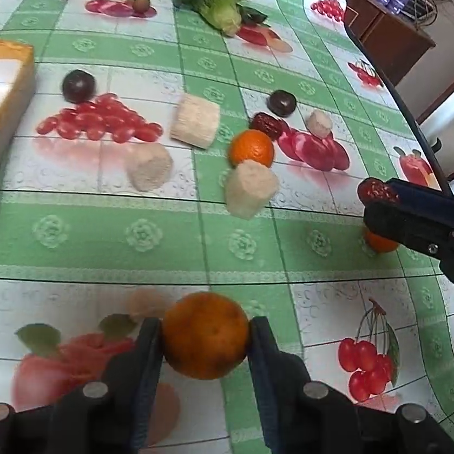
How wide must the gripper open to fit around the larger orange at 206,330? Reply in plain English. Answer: Close to 29 mm.
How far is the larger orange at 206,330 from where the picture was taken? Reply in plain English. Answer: The camera is 104 mm from the larger orange at 206,330.
